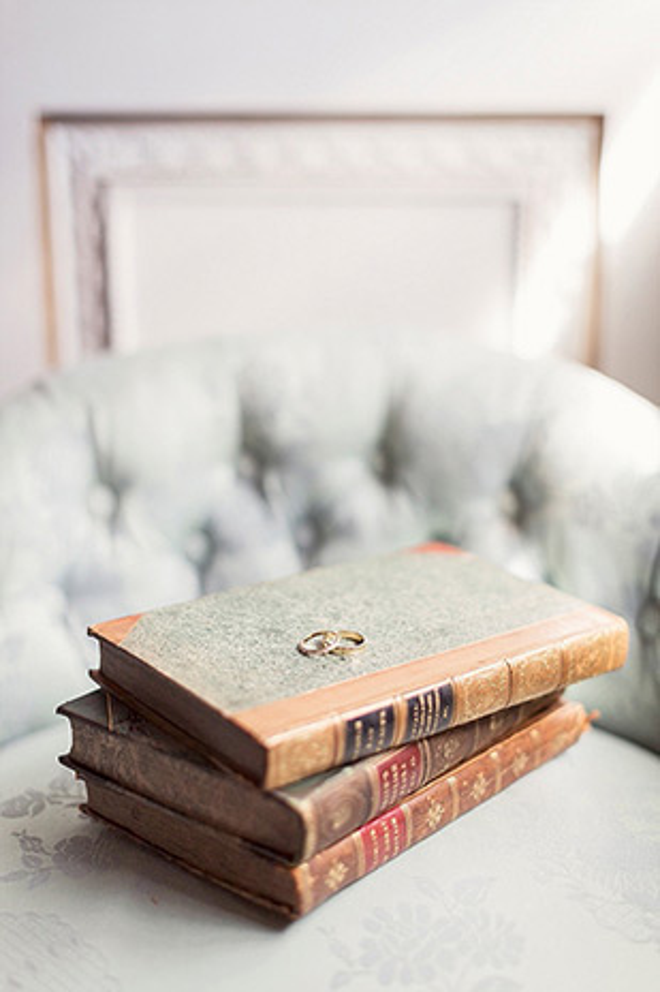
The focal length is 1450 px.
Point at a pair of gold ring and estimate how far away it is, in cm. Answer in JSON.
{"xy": [332, 642], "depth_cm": 62.4}
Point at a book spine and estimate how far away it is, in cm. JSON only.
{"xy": [449, 704], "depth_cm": 60.4}
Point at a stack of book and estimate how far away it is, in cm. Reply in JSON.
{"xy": [332, 715], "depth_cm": 56.8}
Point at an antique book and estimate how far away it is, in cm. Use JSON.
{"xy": [355, 693], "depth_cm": 58.5}
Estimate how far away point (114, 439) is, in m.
0.780
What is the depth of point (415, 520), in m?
0.813
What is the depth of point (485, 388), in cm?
80.9
